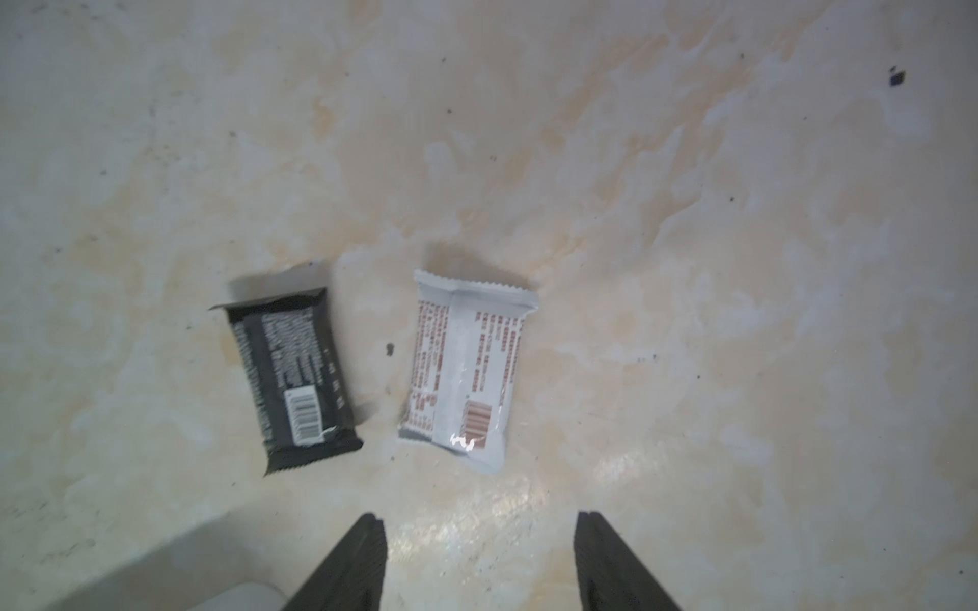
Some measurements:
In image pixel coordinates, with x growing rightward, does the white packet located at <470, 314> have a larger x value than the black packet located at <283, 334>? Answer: yes
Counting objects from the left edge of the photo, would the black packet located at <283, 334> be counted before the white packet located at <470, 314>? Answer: yes
